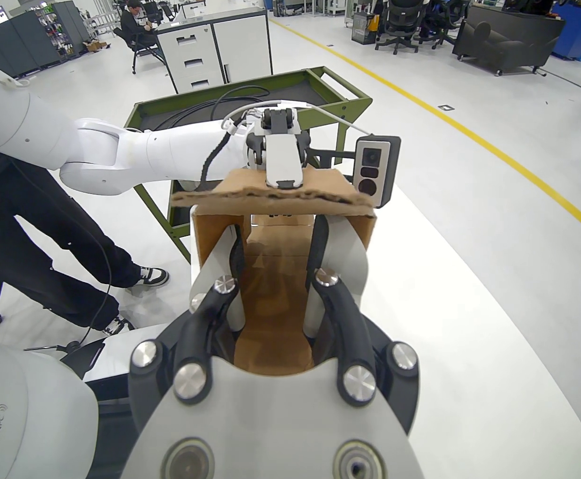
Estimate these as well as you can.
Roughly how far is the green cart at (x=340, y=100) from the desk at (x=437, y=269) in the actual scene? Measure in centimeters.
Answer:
Looks like 53.1 centimeters.
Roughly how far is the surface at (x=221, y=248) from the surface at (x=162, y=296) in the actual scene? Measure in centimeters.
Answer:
Looks like 121.4 centimeters.
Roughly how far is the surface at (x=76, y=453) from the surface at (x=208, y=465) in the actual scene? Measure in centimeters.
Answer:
Looks like 45.2 centimeters.
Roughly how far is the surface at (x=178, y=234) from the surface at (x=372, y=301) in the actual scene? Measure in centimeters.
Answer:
Looks like 68.2 centimeters.
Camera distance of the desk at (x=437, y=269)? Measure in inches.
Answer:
Its depth is about 19.2 inches.
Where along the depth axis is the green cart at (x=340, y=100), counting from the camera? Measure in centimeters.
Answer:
Roughly 64.4 centimeters.
